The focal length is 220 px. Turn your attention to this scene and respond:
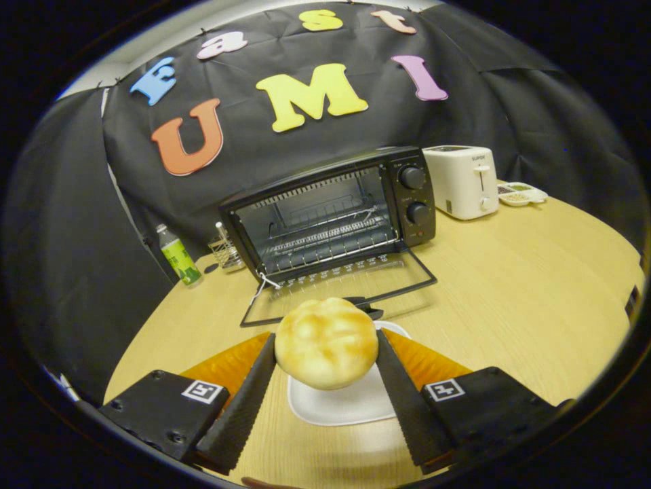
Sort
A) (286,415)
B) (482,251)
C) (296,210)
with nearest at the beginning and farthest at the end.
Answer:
(286,415) < (482,251) < (296,210)

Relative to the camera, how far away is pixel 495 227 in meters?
0.344

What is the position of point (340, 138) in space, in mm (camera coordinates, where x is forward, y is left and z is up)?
(662, -48, 406)

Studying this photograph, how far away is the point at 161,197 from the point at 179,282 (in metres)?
0.412

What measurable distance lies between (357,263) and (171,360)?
0.381m

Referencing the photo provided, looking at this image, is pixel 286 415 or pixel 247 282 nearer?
pixel 286 415

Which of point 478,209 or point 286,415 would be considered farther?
point 478,209

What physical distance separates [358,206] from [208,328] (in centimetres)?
43.1

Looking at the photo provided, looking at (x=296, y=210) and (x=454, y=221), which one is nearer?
(x=454, y=221)

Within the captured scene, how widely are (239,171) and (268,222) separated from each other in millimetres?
358

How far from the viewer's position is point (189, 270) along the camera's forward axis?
1.636 feet

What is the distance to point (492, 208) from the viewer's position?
363 mm

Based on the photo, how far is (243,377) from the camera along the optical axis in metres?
0.080

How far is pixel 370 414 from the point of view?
133 millimetres

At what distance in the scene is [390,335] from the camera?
12.8 centimetres

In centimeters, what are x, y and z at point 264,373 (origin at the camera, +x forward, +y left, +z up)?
(9.6, 3.3, -7.8)

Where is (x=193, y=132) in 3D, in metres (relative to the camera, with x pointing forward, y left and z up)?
(0.614, 0.487, 0.485)

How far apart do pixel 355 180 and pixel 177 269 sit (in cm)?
52.4

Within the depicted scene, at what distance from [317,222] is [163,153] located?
71.7cm

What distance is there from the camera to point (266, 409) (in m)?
0.156

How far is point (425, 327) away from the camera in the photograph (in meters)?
0.217

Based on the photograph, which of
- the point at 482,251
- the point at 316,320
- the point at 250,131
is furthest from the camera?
the point at 250,131

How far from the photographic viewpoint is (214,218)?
2.398ft
